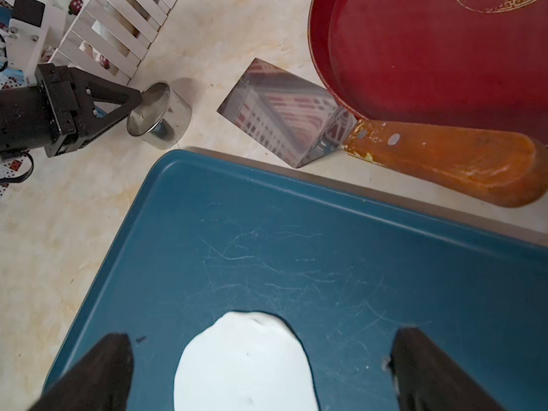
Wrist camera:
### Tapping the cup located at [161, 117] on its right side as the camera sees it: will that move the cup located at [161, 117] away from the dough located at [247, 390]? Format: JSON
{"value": "yes"}

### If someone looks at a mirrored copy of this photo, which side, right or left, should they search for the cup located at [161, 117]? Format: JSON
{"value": "right"}

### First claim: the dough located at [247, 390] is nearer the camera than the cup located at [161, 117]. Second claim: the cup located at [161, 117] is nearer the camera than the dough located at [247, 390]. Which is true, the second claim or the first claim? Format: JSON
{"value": "the first claim"}

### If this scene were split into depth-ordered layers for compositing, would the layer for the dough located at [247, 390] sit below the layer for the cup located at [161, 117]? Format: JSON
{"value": "no"}

